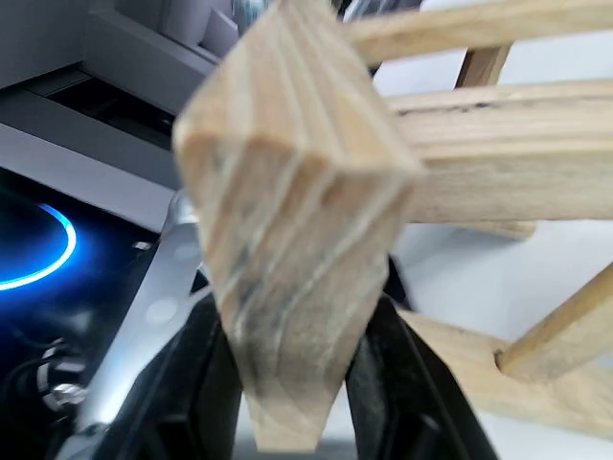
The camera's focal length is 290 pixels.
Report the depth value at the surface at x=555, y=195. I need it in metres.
Somewhere near 0.069 m.
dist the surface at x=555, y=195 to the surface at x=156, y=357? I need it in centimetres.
Looks like 9.8 cm.
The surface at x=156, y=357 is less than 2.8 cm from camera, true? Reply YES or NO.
NO
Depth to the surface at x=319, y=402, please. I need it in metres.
Its depth is about 0.080 m.
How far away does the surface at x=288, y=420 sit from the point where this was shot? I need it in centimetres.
8.9 cm, roughly.
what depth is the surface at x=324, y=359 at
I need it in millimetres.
About 67 mm.
